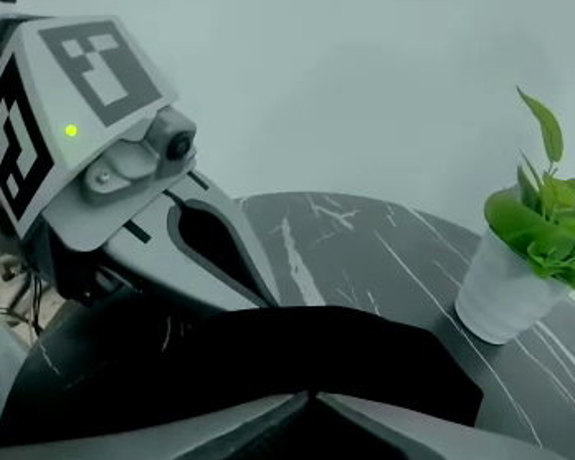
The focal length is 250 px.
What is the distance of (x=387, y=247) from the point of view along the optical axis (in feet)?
1.090

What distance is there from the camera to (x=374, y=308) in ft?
0.720

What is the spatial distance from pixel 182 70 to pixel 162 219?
1.839 ft

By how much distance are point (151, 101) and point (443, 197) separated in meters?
0.557

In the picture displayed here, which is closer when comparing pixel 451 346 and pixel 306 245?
pixel 451 346

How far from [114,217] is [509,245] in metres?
0.270

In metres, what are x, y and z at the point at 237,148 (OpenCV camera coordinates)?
(-0.132, -0.215, 0.656)

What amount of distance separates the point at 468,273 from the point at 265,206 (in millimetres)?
289

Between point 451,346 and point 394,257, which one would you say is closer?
point 451,346

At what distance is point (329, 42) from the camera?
491 millimetres

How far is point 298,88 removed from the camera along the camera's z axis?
0.557 meters

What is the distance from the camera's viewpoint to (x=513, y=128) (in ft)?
1.248

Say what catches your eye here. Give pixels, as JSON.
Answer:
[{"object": "black fabric", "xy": [248, 351]}]

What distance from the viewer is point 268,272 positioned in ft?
0.555

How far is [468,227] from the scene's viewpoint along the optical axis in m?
0.486

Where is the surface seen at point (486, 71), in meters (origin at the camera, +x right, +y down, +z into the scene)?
(0.372, -0.329, 0.373)

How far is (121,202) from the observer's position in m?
0.114

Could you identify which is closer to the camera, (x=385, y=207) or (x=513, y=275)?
(x=513, y=275)
